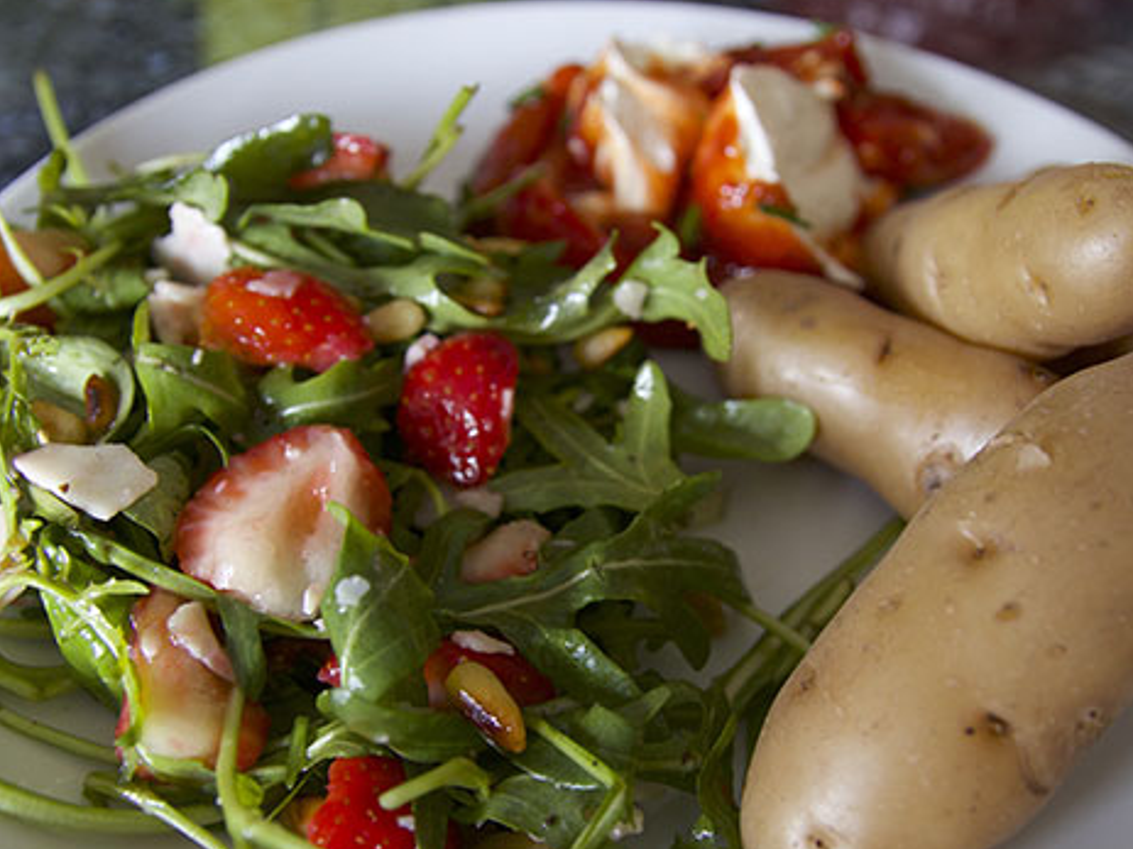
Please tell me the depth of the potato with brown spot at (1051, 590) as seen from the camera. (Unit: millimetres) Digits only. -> 267
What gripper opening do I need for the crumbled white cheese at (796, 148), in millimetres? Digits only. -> 21
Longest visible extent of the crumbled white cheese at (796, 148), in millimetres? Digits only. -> 39
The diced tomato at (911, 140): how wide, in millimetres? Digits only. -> 18
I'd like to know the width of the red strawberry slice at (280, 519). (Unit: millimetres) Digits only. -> 34
